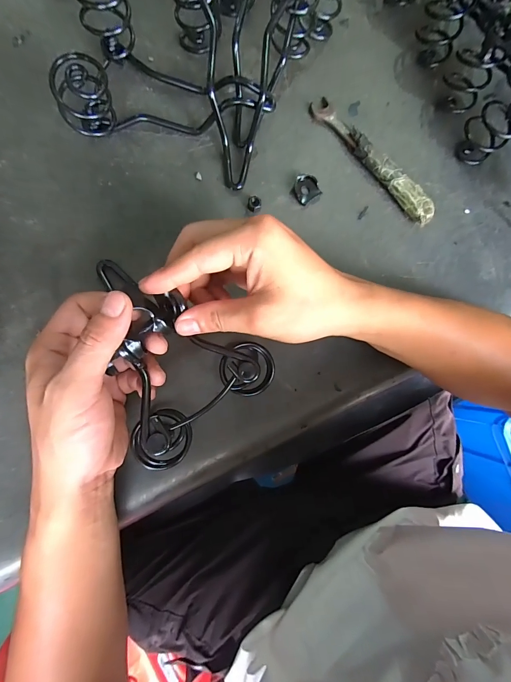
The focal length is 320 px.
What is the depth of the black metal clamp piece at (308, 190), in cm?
32.1
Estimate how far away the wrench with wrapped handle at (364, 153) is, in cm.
33.0
